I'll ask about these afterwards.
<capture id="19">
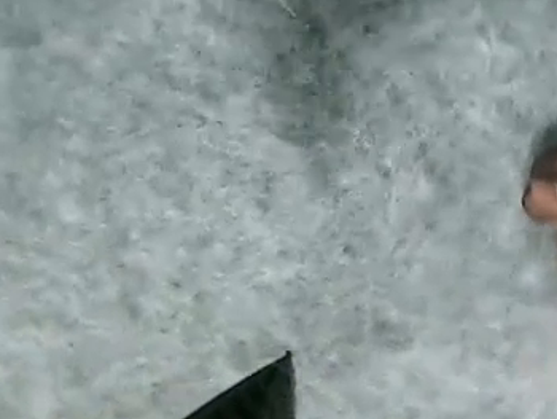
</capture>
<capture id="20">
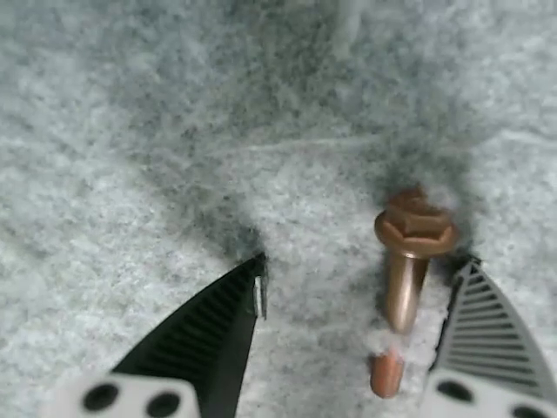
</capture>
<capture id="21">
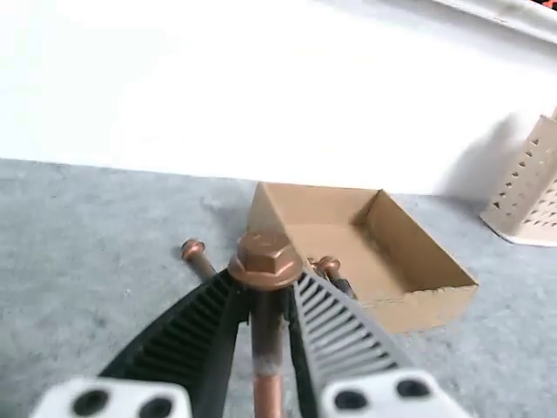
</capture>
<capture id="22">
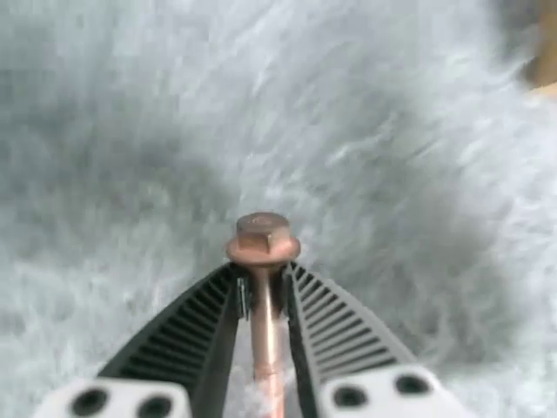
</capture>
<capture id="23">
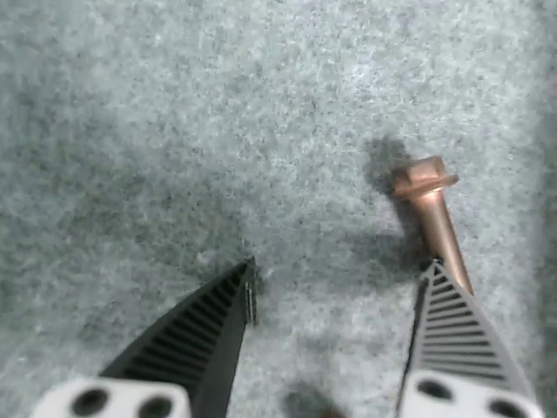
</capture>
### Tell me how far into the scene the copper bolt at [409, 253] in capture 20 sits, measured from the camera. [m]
0.099 meters

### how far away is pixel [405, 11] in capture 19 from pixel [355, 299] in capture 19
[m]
0.063 meters

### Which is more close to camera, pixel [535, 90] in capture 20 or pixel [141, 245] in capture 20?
Pixel [535, 90] in capture 20

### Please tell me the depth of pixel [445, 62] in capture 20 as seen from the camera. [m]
0.089 meters

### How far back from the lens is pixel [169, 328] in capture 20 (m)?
0.093 meters

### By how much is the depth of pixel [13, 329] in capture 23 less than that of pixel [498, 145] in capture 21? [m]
0.478 meters

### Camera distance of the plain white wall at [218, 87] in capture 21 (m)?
0.431 meters

